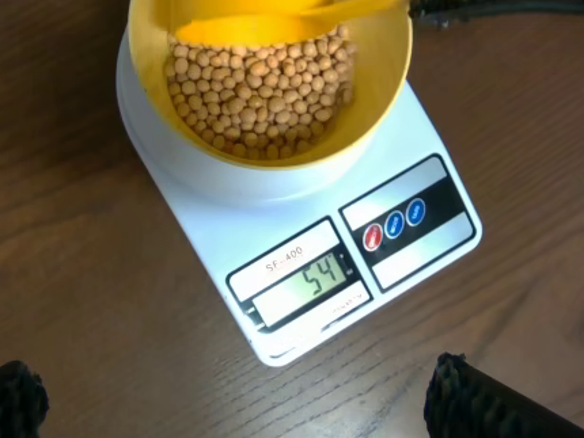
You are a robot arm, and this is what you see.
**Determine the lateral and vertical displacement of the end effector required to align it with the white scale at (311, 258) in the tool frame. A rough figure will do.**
4 cm to the right / 5 cm down

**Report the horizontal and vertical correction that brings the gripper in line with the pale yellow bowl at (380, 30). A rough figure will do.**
7 cm to the right / 7 cm up

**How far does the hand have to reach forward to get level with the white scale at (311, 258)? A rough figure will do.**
Approximately 14 cm

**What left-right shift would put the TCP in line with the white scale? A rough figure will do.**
4 cm to the right

